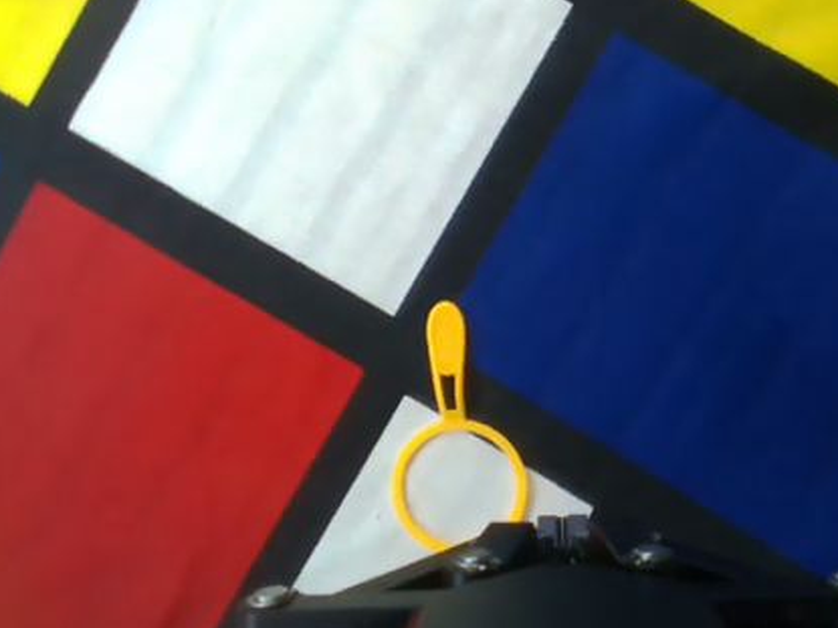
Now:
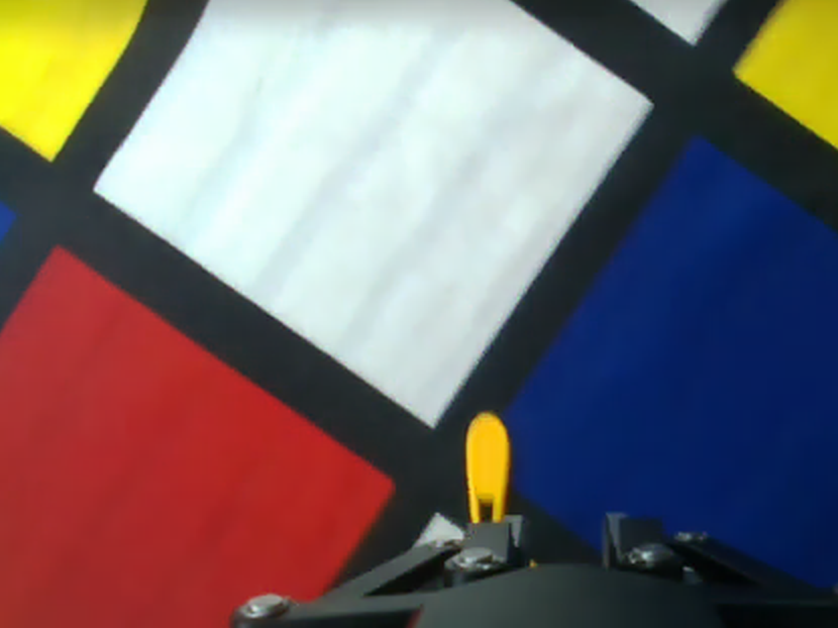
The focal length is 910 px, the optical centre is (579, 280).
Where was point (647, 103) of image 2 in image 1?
[567, 5]
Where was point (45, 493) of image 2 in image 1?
[42, 411]
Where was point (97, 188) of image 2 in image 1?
[72, 126]
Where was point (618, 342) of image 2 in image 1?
[560, 227]
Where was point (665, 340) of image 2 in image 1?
[602, 221]
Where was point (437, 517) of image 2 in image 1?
[405, 399]
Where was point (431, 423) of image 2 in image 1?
[391, 312]
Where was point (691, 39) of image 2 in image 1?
out of view
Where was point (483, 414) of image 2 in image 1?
[441, 303]
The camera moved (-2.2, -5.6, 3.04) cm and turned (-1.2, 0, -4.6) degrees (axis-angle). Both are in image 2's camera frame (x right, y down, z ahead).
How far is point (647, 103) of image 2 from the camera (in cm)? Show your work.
In image 1: (567, 5)
Lens distortion: small
With the camera's turn undone = (567, 5) rotated by (1.2, 0, 4.6) degrees = (590, -16)
Parallax in y = -16 - 103 = -119 px
Pixels from centre = -16 - 280 = -296 px
Depth = (focal length · move down - pixels from centre · move ahead) / parallax = (910 · (-5.6) - (-296) · 3.04) / (-119) = (-5096 - (-899.84)) / (-119) = -4196.16 / (-119) = 35.3 cm
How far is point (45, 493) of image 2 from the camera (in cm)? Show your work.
In image 1: (42, 411)
Lens distortion: small
With the camera's turn undone = (42, 411) rotated by (1.2, 0, 4.6) degrees = (35, 348)
Parallax in y = 348 - 493 = -145 px
Pixels from centre = 348 - 280 = 68 px
Depth = (focal length · move down - pixels from centre · move ahead) / parallax = (910 · (-5.6) - 68 · 3.04) / (-145) = (-5096 - 206.72) / (-145) = -5302.72 / (-145) = 36.6 cm
